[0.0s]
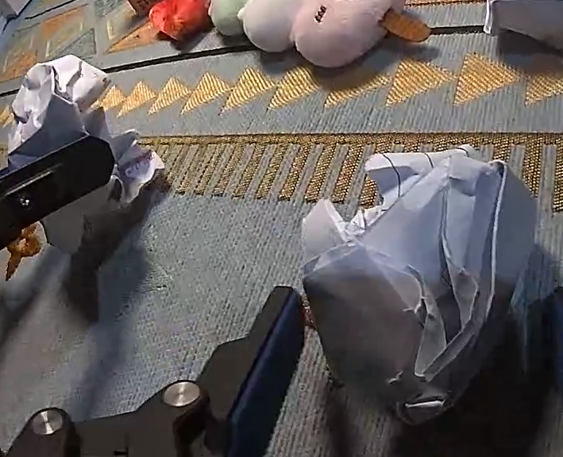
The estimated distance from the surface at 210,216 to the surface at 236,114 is 0.054 m.
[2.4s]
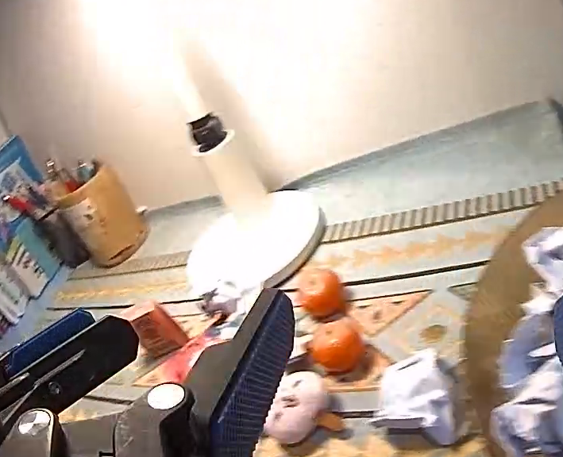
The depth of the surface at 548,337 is 0.229 m.
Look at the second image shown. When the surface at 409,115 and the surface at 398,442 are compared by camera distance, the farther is the surface at 409,115.
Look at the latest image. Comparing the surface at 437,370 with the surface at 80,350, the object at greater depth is the surface at 437,370.
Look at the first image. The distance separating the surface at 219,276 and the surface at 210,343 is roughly 0.025 m.
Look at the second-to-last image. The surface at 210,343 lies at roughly 0.164 m from the camera.
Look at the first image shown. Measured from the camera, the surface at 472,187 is 0.104 m away.
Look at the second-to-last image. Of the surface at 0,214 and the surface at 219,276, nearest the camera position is the surface at 0,214.
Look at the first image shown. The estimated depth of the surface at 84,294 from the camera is 0.207 m.
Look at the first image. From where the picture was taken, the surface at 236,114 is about 0.219 m away.
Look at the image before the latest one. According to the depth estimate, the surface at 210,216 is 0.193 m from the camera.
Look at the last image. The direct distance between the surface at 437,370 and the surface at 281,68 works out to 0.354 m.
